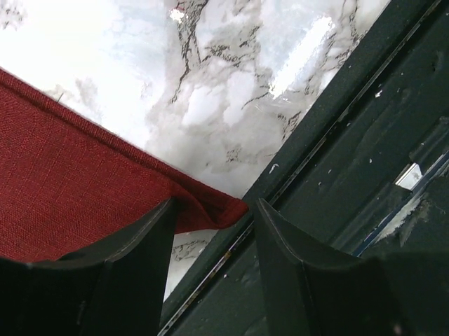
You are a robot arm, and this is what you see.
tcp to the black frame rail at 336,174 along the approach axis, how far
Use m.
The along-axis distance from the fingertips to the black frame rail at 336,174 works out to 0.018 meters.

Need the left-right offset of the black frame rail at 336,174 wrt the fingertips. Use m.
Taken left-right from the claw, the black frame rail at 336,174 is located 0.070 meters right.

